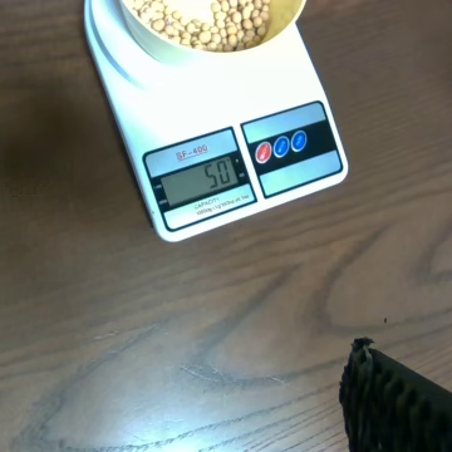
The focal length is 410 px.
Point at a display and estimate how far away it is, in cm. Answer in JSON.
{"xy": [206, 177], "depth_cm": 27.7}
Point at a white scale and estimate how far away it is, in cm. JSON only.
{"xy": [229, 127], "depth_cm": 28.1}
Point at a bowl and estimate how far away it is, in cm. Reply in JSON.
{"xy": [170, 52], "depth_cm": 23.1}
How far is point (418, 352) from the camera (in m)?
0.30
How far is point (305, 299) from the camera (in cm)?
29.4
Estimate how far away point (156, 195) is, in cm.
26.9
